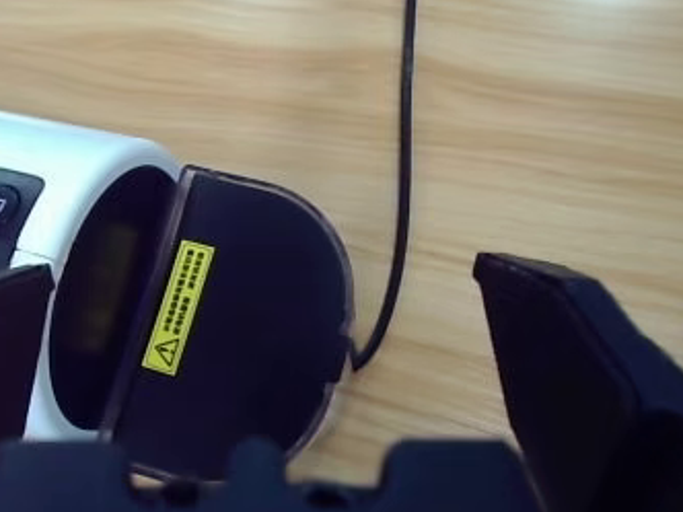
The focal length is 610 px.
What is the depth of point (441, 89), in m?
0.377
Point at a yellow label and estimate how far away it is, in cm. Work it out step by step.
Position in the image: (165, 350)
Opposite edges: (158, 370), (198, 242)
Span in the image = √((198 - 158)² + (370 - 242)²) = 134 px
Actual span ≈ 4.5 cm
Distance = focal length × actual span / span in the image = 610 × 4.5 / 134 = 20.5 cm
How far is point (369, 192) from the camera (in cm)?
37.3
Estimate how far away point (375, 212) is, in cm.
37.0
